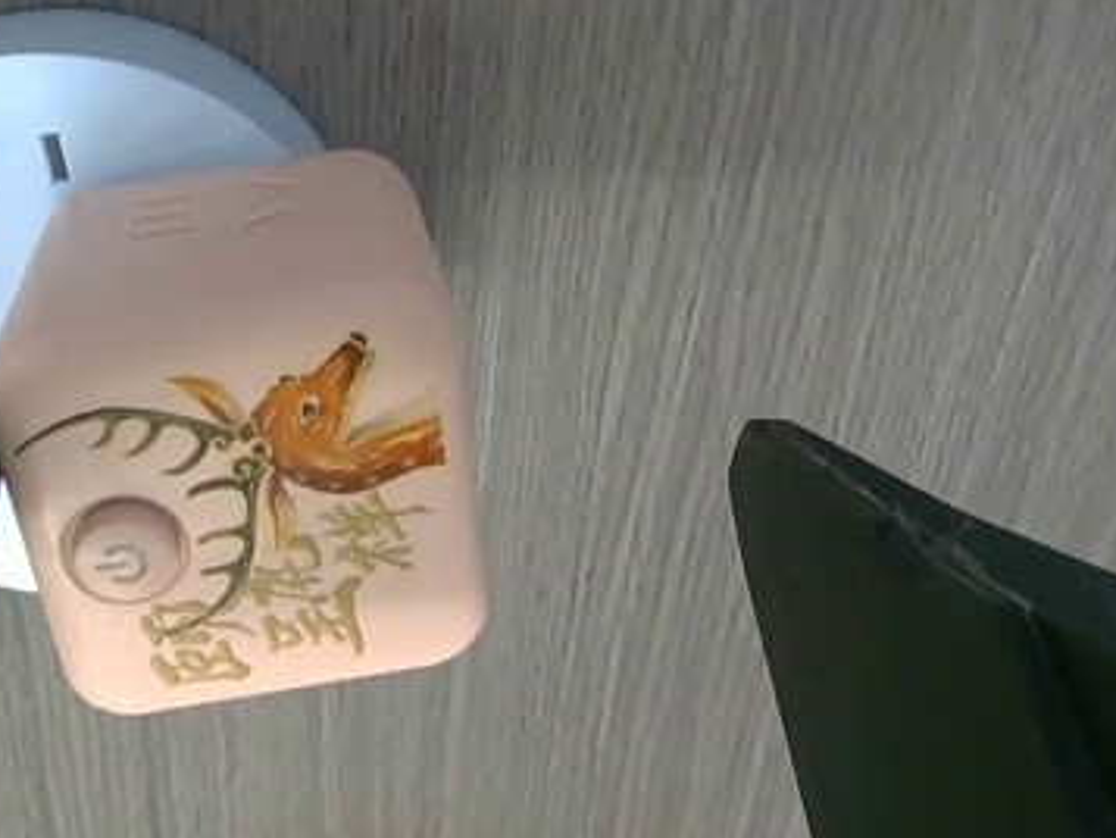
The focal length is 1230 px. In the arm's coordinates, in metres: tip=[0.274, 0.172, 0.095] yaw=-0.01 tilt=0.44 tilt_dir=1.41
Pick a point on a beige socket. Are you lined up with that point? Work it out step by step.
Beige socket: at (229, 414)
Where the gripper would land: (375, 447)
Error right in the picture ≈ -0.017 m
Error up in the picture ≈ 0.007 m
Picture right, in the arm's axes = (cos(yaw), sin(yaw)) = (cos(-0.01), sin(-0.01)) = (1.000, -0.010)
Picture up, in the arm's axes = (-sin(yaw), cos(yaw)) = (0.010, 1.000)
Move = error right × picture right + error up × picture up = -0.017 × (1.000, -0.010) + 0.007 × (0.010, 1.000) = (-0.017, 0.007) m
Goal = tip + move = (0.274, 0.172) + (-0.017, 0.007) = (0.257, 0.179) m
Distance to move = √((-0.017)² + 0.007²) = 0.018 m
Lined up (within 0.02 m)? 0.018 < 0.02, so yes
